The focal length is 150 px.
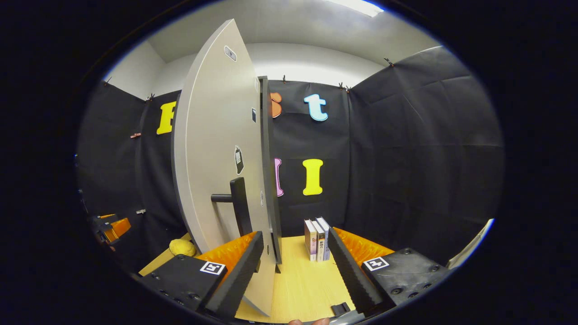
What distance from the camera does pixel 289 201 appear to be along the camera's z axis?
1.691 feet

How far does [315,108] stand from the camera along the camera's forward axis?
525 mm

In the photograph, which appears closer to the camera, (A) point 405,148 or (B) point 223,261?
(B) point 223,261

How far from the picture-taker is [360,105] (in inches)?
18.44

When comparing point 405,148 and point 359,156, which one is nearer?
point 405,148

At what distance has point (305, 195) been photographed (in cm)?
52.5

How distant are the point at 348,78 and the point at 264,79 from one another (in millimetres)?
739

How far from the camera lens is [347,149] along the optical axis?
1.808 feet

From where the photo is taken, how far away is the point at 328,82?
577mm

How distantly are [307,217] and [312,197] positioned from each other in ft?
0.315

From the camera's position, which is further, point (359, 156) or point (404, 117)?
point (359, 156)

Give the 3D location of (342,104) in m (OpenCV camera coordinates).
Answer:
(0.234, -0.310, 0.555)

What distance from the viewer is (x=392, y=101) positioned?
30.2cm

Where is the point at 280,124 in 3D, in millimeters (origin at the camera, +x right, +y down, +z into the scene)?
(-35, -171, 503)

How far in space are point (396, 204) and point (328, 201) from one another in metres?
0.275

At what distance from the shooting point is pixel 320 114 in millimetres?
529

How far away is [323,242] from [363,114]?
1.606 ft
